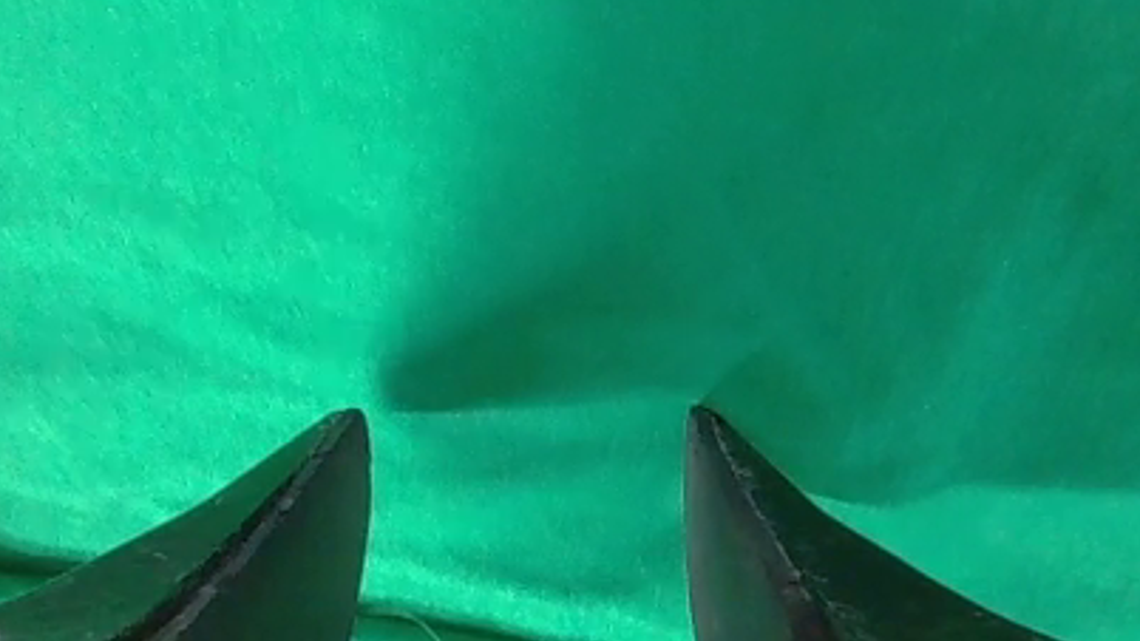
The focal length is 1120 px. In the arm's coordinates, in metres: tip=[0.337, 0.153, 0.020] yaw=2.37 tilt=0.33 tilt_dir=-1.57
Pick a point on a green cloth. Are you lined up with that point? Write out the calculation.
Green cloth: at (114, 120)
Where the gripper would land: (529, 420)
Offset right in the picture: about -0.052 m
Offset up in the picture: about 0.040 m
Picture right, in the arm's axes = (cos(yaw), sin(yaw)) = (cos(2.37), sin(2.37)) = (-0.717, 0.697)
Picture up, in the arm's axes = (-sin(yaw), cos(yaw)) = (-0.697, -0.717)
Move = offset right * picture right + offset up * picture up = -0.052 * (-0.717, 0.697) + 0.040 * (-0.697, -0.717) = (0.009, -0.065) m
Target = tip + move = (0.337, 0.153) + (0.009, -0.065) = (0.346, 0.088) m
Length of the move = sqrt(0.009^2 + (-0.065)^2) = 0.066 m
Lined up (within 0.02 m)? 0.066 >= 0.02, so no
